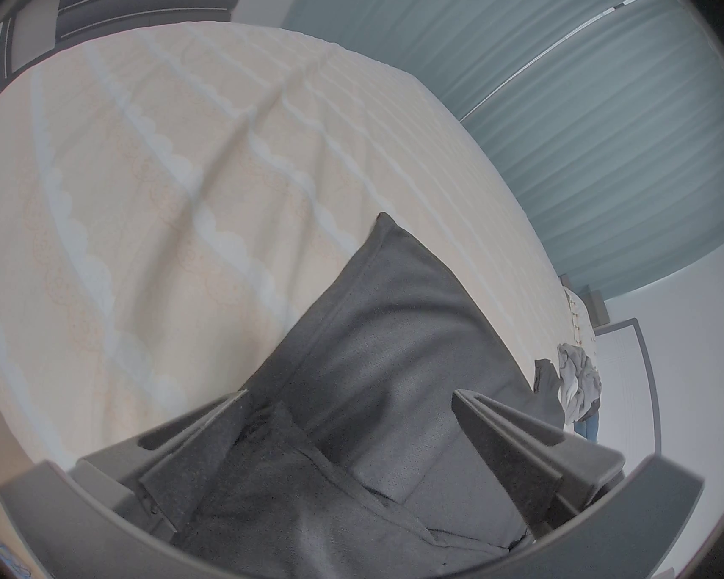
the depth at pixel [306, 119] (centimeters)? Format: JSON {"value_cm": 19.2}
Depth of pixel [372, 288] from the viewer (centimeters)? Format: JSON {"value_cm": 16.3}
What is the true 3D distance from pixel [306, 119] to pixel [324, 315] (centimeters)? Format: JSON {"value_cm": 20.8}
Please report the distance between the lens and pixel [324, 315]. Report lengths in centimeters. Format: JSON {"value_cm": 13.5}
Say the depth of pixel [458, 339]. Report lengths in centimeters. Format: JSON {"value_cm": 20.3}
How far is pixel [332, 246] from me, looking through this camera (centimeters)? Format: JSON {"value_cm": 15.9}
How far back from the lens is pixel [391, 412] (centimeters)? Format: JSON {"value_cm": 13.6}
